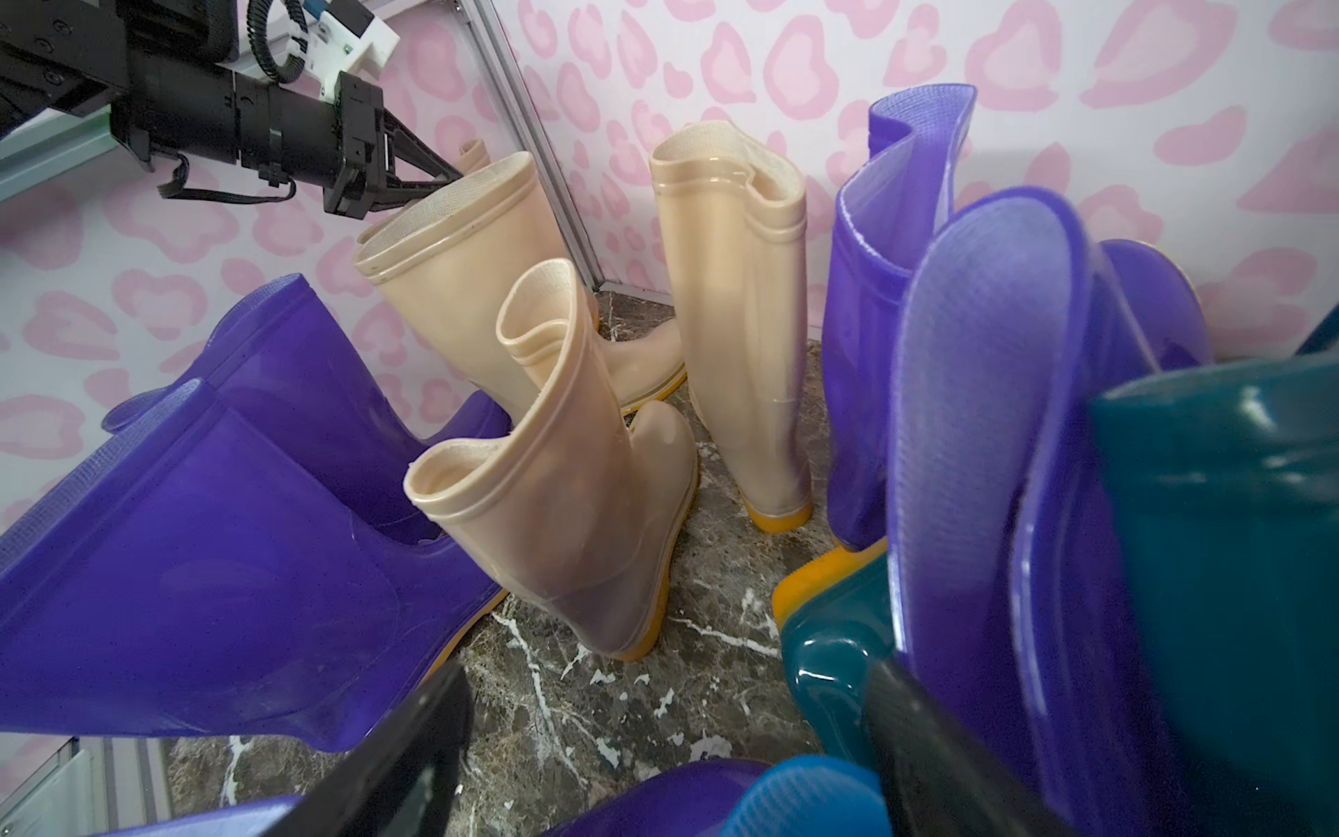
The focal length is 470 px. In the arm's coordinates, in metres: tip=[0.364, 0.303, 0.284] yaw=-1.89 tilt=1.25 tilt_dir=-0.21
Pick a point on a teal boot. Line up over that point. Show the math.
Teal boot: at (825, 653)
Spot straight below the gripper: (804, 834)
Offset right in the image ~ 0.033 m
Offset up in the image ~ 0.075 m
Image right, in the arm's axes = (cos(yaw), sin(yaw)) = (cos(-1.89), sin(-1.89)) = (-0.314, -0.949)
Image up, in the arm's axes = (-sin(yaw), cos(yaw)) = (0.949, -0.314)
Move = offset right * image right + offset up * image up = 0.033 * (-0.314, -0.949) + 0.075 * (0.949, -0.314) = (0.061, -0.055) m
Goal = tip + move = (0.364, 0.303) + (0.061, -0.055) = (0.425, 0.248) m
Length of the move = sqrt(0.061**2 + (-0.055)**2) = 0.082 m
Lined up before moving (within 0.02 m)? 0.082 >= 0.02, so no
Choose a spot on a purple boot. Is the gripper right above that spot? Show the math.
Purple boot: at (203, 566)
Spot straight below the gripper: (804, 834)
Offset right in the image ~ -0.299 m
Offset up in the image ~ 0.098 m
Image right, in the arm's axes = (cos(yaw), sin(yaw)) = (cos(-1.89), sin(-1.89)) = (-0.314, -0.949)
Image up, in the arm's axes = (-sin(yaw), cos(yaw)) = (0.949, -0.314)
Move = offset right * image right + offset up * image up = -0.299 * (-0.314, -0.949) + 0.098 * (0.949, -0.314) = (0.187, 0.253) m
Goal = tip + move = (0.364, 0.303) + (0.187, 0.253) = (0.551, 0.556) m
Length of the move = sqrt(0.187**2 + 0.253**2) = 0.315 m
Lined up (within 0.02 m)? 0.315 >= 0.02, so no
